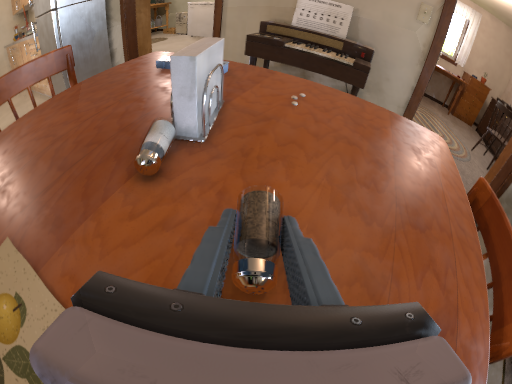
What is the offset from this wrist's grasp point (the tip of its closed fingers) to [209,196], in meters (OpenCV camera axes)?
(-0.055, -0.024, 0.062)

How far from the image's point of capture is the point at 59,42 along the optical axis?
1282mm

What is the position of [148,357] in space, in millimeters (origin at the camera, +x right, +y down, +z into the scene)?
(-26, 40, 43)

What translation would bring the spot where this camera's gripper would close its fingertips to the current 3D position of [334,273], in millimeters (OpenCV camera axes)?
(76, 52, 10)

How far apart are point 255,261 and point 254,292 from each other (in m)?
0.02

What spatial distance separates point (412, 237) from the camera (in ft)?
0.84

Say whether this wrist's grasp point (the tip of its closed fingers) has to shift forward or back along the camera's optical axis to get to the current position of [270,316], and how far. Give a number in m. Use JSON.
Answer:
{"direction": "back", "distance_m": 0.139}

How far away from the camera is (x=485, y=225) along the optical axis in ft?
1.19

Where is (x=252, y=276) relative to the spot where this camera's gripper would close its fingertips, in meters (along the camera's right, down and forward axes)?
(-0.004, 0.028, -0.055)

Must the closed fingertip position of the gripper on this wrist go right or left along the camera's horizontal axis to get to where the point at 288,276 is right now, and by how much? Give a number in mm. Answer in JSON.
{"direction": "right", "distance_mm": 19}

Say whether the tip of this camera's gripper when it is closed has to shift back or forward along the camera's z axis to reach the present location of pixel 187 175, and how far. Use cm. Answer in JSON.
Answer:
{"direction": "forward", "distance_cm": 8.1}

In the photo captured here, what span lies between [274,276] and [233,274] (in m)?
0.03

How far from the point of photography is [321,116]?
44.4 cm

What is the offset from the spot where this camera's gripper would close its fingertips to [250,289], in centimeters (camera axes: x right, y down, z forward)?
(-0.6, 3.9, -5.1)

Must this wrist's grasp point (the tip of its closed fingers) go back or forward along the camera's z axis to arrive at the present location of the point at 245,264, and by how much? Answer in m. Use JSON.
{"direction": "back", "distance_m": 0.049}

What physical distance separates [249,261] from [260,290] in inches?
0.89

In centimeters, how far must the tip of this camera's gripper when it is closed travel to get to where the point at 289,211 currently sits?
7.0

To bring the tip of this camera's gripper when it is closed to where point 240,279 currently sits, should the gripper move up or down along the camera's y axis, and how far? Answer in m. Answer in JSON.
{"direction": "down", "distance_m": 0.031}

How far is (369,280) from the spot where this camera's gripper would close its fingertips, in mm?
130

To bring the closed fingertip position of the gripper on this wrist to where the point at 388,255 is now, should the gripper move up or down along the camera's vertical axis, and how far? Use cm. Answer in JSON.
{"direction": "down", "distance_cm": 4.4}
